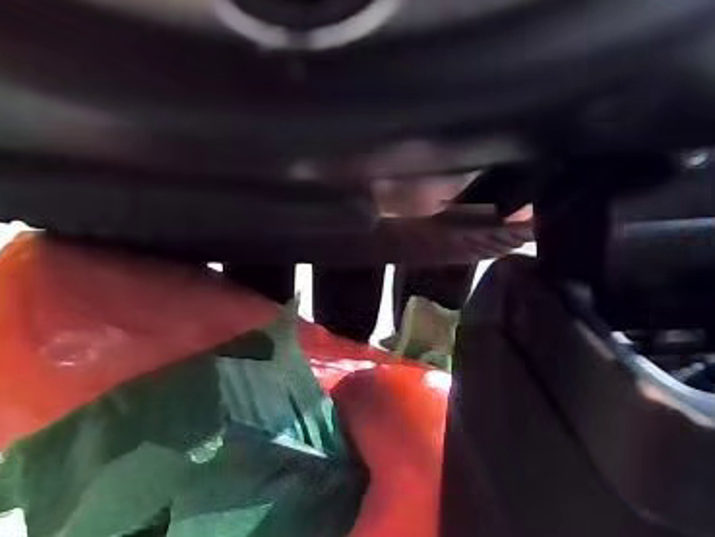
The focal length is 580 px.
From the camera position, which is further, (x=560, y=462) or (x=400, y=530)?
(x=400, y=530)

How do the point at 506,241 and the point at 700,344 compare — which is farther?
the point at 506,241

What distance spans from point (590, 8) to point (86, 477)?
68mm

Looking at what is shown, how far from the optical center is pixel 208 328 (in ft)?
0.252

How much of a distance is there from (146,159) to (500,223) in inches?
1.66

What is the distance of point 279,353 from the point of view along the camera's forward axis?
0.080 m

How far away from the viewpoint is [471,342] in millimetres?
66

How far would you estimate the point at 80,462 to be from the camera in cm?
6.6

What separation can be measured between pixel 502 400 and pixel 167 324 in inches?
1.70

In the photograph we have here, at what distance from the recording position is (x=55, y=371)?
70mm

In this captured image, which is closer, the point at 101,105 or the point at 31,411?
the point at 101,105

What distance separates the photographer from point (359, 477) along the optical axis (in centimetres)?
7.9

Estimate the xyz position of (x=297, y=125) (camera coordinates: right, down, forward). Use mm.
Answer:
(-5, -12, 51)

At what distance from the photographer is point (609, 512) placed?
4.6 centimetres

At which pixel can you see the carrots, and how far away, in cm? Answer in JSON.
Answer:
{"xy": [84, 328], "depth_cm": 7.1}

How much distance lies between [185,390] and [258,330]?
0.045ft

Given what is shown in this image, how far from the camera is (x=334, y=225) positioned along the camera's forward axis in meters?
0.065

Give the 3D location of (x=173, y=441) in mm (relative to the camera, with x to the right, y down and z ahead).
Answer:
(-23, 21, 67)
